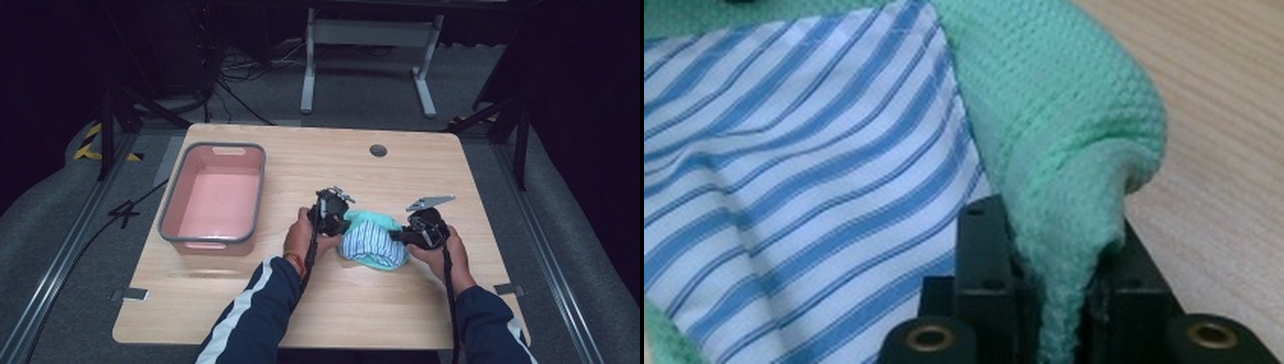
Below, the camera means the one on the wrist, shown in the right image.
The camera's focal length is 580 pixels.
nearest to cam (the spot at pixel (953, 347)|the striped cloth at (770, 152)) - The spot at pixel (953, 347).
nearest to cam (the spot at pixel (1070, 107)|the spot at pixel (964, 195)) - The spot at pixel (1070, 107).
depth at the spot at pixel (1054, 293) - 8.1 cm.
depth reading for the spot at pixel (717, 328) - 10.1 cm.
